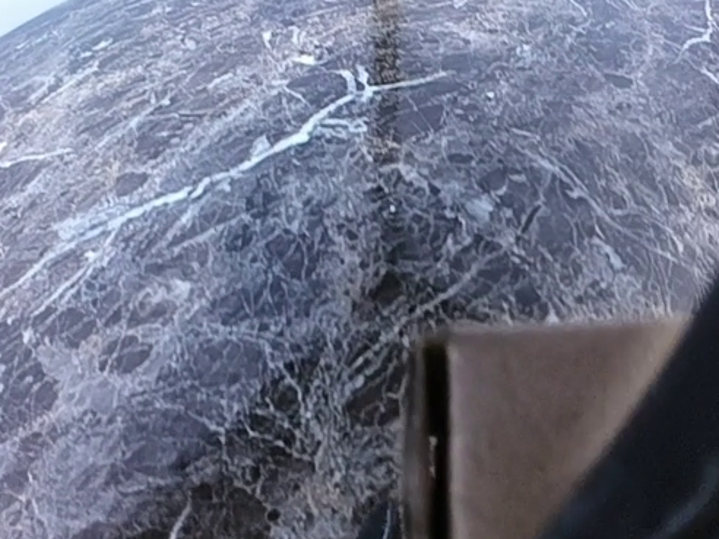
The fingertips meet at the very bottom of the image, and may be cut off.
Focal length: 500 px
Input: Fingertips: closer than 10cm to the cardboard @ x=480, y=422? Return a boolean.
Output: true
